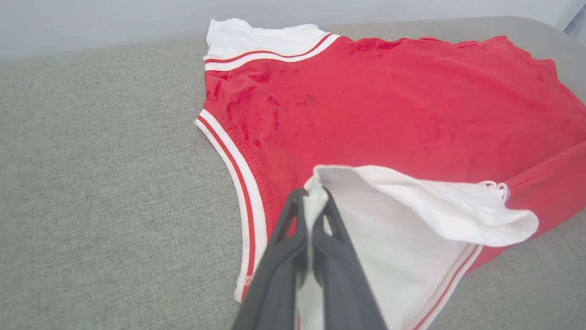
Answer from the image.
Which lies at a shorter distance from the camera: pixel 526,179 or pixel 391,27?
Pixel 526,179

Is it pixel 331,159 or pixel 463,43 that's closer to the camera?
Pixel 331,159

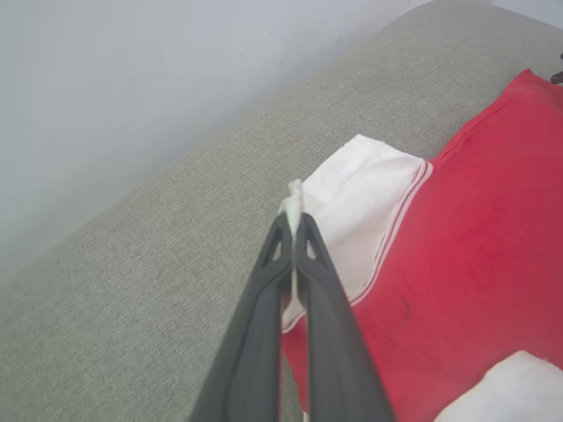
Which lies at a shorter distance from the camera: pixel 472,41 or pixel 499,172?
Pixel 499,172

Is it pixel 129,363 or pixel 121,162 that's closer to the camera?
Pixel 129,363

